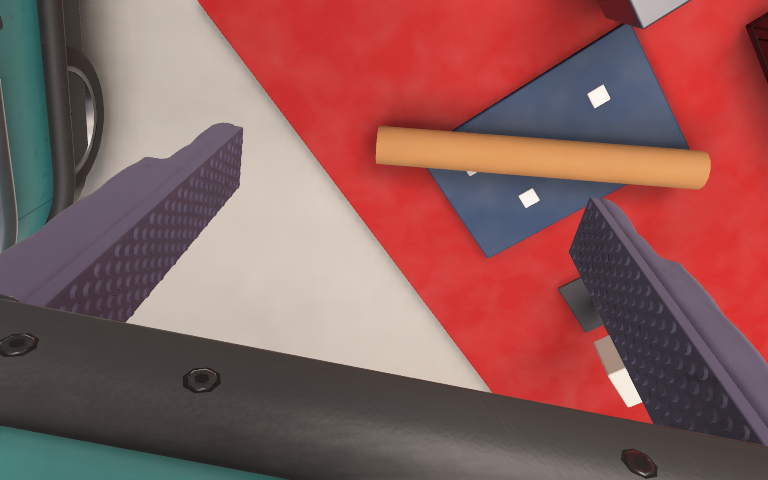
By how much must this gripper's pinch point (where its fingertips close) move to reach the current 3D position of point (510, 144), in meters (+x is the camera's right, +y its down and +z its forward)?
(0.105, -0.069, 0.296)

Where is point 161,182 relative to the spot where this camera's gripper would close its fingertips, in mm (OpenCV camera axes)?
(-69, 3, -62)

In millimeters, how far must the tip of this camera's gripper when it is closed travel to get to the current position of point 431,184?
363

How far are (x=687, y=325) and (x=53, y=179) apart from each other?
0.518 meters

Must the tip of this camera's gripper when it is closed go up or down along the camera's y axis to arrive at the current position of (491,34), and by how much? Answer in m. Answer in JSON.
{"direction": "up", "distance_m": 0.167}

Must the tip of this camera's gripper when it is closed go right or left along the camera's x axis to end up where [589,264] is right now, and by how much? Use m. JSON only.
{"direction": "right", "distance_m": 0.060}

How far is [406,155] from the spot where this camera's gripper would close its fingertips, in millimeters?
308

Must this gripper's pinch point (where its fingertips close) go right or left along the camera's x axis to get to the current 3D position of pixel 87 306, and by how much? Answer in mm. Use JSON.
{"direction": "left", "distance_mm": 69}

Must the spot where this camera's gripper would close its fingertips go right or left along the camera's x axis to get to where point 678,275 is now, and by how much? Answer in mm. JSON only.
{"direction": "right", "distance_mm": 72}

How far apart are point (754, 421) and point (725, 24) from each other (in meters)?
0.494

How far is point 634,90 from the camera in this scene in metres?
0.504

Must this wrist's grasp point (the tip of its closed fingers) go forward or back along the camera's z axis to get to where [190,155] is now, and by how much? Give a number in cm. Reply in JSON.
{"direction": "back", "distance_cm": 4.2}

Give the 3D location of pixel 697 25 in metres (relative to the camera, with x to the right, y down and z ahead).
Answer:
(0.274, -0.188, 0.483)

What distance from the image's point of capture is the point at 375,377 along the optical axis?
0.257ft

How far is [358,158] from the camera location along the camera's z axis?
1.835 ft

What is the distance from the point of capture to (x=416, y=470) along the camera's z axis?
65mm

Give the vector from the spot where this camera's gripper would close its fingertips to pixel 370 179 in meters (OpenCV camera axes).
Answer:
(-0.024, -0.044, 0.361)

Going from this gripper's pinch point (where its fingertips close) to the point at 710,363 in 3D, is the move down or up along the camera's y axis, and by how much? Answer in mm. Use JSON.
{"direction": "down", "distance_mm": 45}

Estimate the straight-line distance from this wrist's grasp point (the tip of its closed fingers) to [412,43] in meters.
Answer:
0.341

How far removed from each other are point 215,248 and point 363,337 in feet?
0.668
